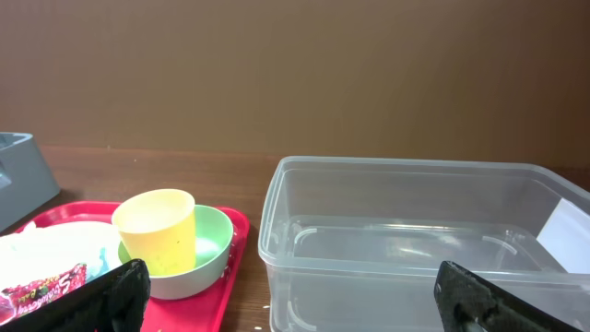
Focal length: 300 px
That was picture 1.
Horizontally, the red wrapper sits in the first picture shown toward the left.
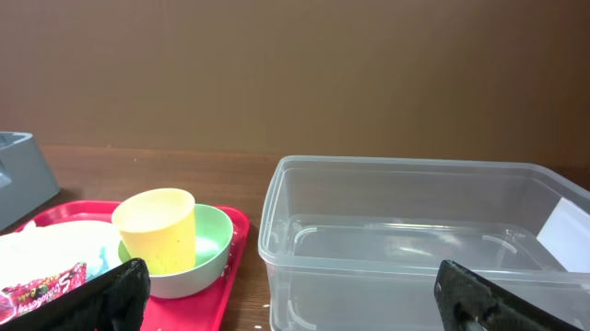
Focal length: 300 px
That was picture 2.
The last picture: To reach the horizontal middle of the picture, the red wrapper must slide right.
